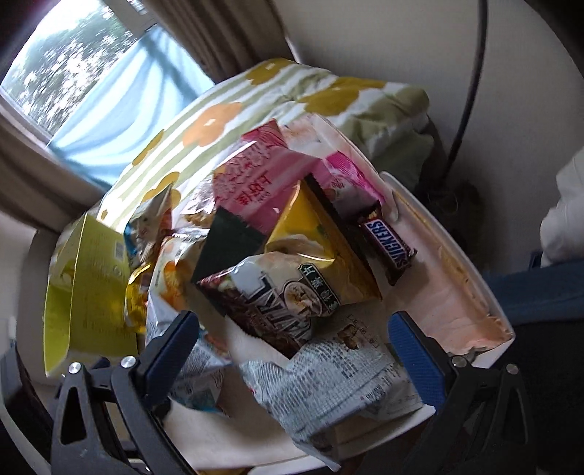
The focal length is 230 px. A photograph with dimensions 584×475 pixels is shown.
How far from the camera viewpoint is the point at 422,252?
0.187 m

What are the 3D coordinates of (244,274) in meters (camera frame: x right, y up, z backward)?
(-0.033, -0.018, -0.149)

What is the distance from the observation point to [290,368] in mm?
137

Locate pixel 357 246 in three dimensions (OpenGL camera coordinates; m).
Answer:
(0.053, 0.001, -0.178)

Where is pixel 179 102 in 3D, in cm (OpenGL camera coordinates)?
(-72.9, 93.8, -108.1)

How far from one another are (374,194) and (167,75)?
148.2cm

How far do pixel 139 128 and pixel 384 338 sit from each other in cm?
163.2

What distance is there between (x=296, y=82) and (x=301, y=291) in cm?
83.0

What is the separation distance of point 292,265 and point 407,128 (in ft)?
1.637

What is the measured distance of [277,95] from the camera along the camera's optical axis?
0.691m

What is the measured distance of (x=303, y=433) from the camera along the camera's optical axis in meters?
0.103

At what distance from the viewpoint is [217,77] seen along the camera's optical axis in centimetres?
94.9

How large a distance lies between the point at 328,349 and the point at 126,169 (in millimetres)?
1356

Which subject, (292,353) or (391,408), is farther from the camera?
(292,353)

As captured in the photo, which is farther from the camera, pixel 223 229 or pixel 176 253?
pixel 176 253

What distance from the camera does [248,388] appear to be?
0.196 m

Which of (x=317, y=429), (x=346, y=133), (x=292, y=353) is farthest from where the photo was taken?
(x=346, y=133)

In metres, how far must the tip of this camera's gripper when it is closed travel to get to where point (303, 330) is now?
0.031

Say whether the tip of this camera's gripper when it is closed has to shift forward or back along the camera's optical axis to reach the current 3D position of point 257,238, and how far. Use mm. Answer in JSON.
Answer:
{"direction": "forward", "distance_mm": 51}

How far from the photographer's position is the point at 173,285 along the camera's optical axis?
212mm

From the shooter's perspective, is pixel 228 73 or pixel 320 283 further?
pixel 228 73

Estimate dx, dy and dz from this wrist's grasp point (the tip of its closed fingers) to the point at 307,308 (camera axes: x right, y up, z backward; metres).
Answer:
(0.009, -0.001, -0.008)

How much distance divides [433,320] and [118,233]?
1.579 ft

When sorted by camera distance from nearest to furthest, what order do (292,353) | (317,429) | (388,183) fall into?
(317,429), (292,353), (388,183)

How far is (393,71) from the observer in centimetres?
52.3

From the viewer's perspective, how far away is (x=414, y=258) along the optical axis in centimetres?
18.9

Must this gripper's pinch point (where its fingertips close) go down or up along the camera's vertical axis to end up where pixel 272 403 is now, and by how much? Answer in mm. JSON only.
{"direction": "down", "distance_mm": 66}
